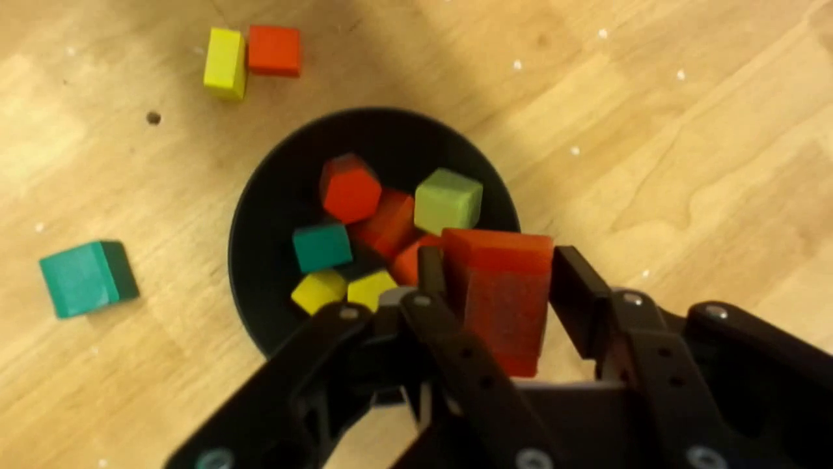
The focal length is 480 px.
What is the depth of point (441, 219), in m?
0.301
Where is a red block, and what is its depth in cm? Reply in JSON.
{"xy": [507, 312], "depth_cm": 15.2}
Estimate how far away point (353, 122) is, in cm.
28.6
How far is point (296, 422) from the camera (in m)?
0.084
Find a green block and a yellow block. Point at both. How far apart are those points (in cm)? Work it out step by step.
Green block: pixel (79, 281), depth ≈ 29.3 cm
Yellow block: pixel (224, 61), depth ≈ 30.6 cm
Offset across the image ≈ 16.3 cm
Depth offset = 30.6 - 29.3 = 1.3 cm
Straight-line distance = √(offset across the image² + depth offset²) = √(16.3² + 1.3²) = 16.4 cm
